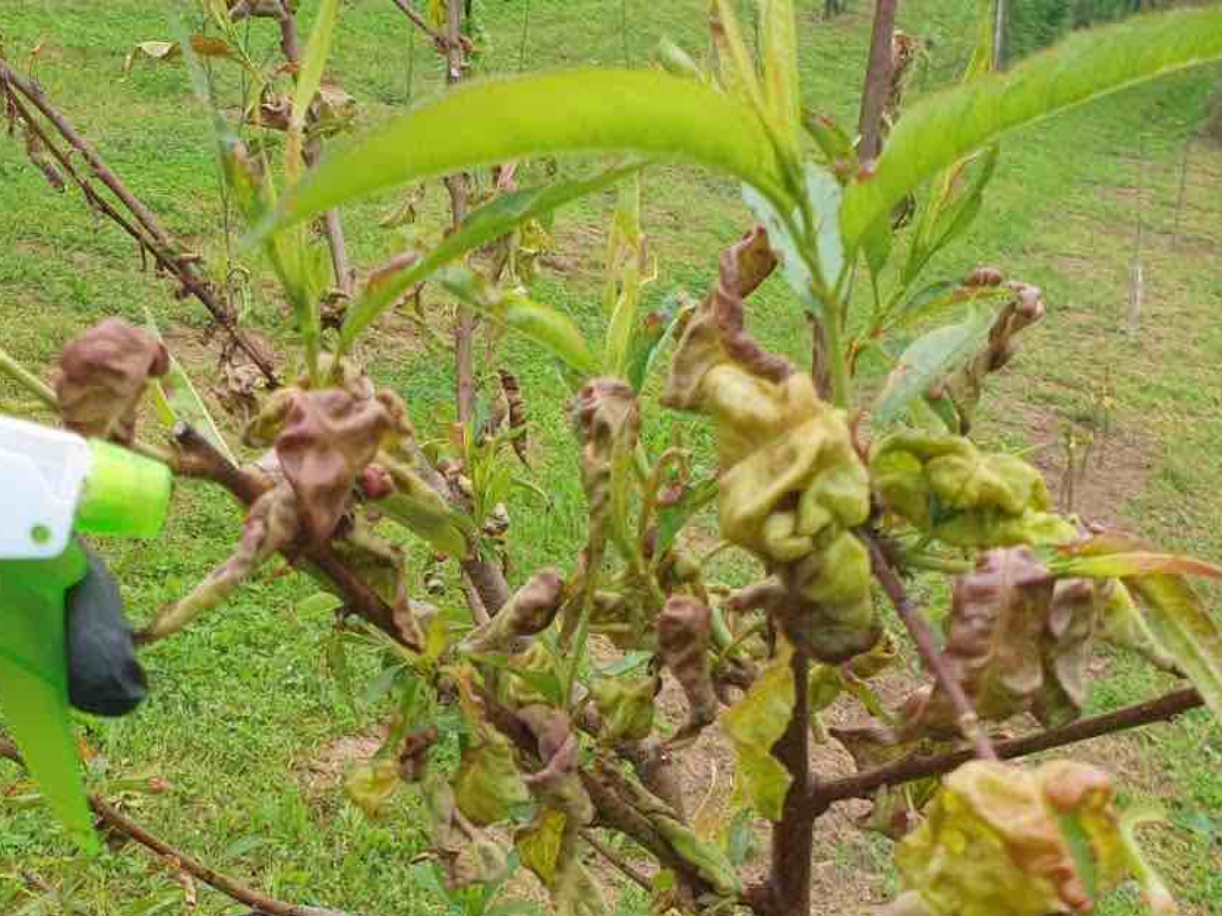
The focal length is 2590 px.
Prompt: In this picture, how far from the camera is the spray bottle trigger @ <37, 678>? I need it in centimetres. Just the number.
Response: 53.5

